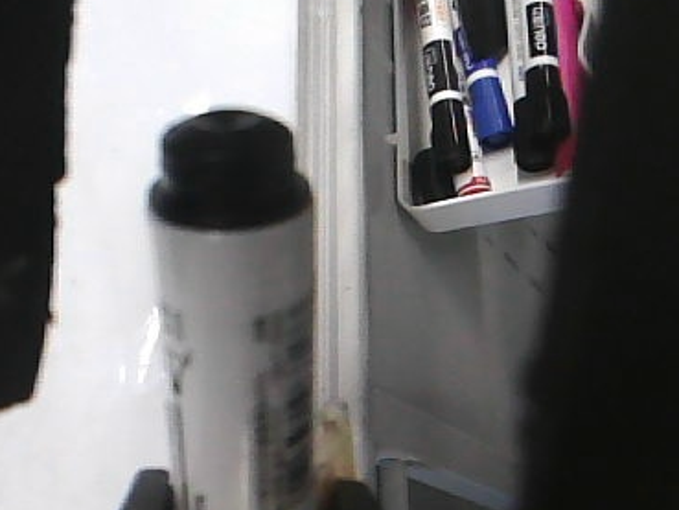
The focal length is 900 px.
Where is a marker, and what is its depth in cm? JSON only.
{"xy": [227, 345], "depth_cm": 8.7}
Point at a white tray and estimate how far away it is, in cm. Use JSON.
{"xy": [484, 205], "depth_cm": 40.3}
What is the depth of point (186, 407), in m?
0.091
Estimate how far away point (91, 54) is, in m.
0.245
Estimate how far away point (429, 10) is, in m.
0.460
